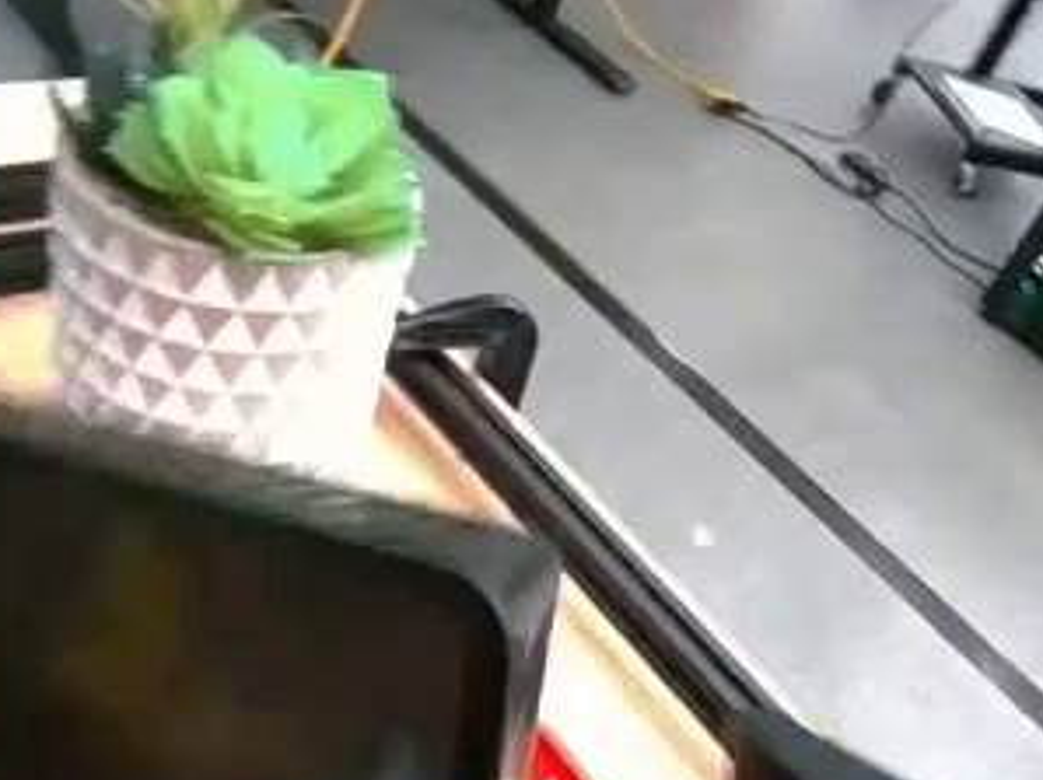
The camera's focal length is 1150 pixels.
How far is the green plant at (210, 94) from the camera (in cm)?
37.4
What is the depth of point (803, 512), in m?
1.992
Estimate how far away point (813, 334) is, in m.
2.418
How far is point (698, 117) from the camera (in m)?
3.035
